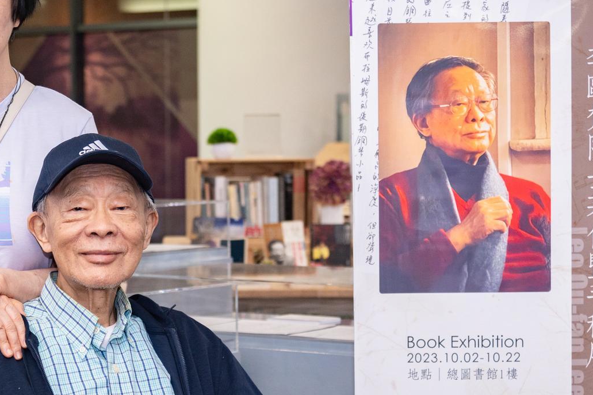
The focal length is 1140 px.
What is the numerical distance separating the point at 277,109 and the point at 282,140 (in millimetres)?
264

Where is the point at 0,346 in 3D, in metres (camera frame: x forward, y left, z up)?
(1.90, 0.50, -0.25)

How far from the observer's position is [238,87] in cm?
934

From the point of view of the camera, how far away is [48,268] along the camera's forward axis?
2.13 meters

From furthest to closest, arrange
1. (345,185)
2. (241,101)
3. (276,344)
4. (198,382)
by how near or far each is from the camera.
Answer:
(241,101)
(345,185)
(276,344)
(198,382)

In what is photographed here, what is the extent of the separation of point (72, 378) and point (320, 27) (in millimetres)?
7452

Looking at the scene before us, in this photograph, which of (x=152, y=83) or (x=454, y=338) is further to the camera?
(x=152, y=83)

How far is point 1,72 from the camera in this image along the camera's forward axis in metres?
2.04

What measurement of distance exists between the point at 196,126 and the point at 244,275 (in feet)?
28.3

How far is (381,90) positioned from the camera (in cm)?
235

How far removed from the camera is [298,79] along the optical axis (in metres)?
9.21

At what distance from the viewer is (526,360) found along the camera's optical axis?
2390 mm

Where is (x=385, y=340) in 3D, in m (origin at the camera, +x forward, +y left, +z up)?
(2.38, -0.18, -0.30)

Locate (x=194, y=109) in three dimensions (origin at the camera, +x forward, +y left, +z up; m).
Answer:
(13.23, 1.18, 1.02)

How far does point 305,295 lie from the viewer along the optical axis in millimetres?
3797

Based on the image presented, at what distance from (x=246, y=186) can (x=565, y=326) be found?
4818mm

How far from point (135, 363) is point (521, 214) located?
86cm

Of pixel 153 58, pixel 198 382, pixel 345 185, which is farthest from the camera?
pixel 153 58

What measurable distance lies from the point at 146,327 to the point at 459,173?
71 centimetres

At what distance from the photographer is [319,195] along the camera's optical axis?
6.75 metres

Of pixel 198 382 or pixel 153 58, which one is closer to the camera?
pixel 198 382

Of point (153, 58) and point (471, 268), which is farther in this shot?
point (153, 58)

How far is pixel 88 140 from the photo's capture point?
1970mm
